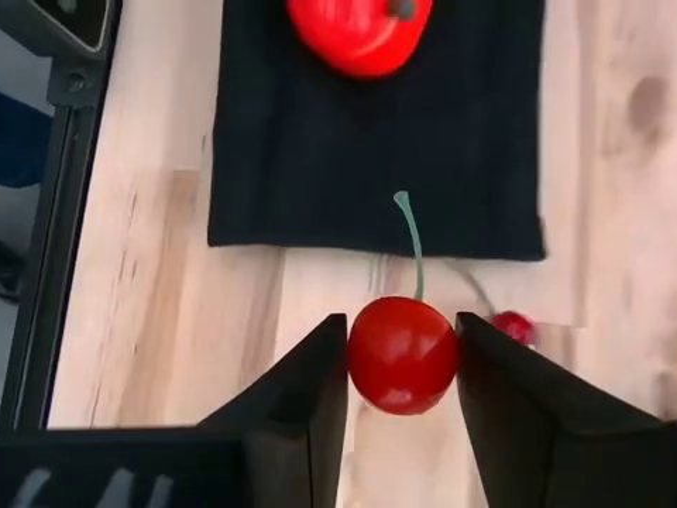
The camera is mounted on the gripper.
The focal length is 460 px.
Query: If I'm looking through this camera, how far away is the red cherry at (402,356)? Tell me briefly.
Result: Estimated at 93 millimeters.
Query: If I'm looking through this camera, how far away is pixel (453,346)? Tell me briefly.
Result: Estimated at 97 millimeters.
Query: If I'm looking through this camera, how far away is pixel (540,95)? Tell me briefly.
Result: Estimated at 201 millimeters.
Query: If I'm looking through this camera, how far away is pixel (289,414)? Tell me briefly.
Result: Estimated at 62 millimeters.
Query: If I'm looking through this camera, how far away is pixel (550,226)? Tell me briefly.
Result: Estimated at 194 millimeters.
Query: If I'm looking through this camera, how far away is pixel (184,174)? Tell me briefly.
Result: Estimated at 208 millimeters.
